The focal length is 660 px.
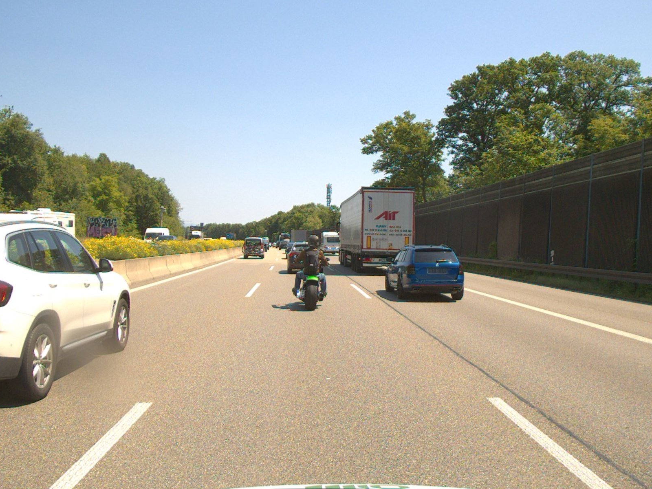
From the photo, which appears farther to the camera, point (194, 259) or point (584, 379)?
point (194, 259)

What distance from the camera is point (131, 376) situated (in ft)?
24.6

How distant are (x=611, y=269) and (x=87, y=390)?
19.4m

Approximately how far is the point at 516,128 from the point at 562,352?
223 ft

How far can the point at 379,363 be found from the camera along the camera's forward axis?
852cm

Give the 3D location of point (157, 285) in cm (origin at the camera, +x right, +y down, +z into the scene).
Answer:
(-593, 136, 2307)

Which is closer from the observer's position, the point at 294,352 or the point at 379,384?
the point at 379,384

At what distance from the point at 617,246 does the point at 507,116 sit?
57222 mm

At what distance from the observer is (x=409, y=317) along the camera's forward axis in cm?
1372

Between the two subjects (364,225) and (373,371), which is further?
(364,225)

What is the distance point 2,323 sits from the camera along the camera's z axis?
5.40 metres

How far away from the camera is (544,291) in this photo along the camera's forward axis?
2168 centimetres

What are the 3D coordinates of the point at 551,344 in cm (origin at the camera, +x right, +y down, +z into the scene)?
(349, 148, 1019)

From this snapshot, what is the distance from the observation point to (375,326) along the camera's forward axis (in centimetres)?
1212

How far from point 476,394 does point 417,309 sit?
8.85 m

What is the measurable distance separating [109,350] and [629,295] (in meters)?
16.7

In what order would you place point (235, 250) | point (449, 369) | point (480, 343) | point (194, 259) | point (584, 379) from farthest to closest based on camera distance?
point (235, 250) → point (194, 259) → point (480, 343) → point (449, 369) → point (584, 379)

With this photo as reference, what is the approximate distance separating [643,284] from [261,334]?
14.8 m

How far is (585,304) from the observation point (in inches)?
685

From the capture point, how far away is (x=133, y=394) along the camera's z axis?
6.65 meters

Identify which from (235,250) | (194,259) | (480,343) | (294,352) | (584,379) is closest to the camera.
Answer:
(584,379)

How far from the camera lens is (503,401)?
6.53 m

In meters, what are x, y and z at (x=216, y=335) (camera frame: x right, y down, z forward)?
(-1.81, 1.43, 10.89)
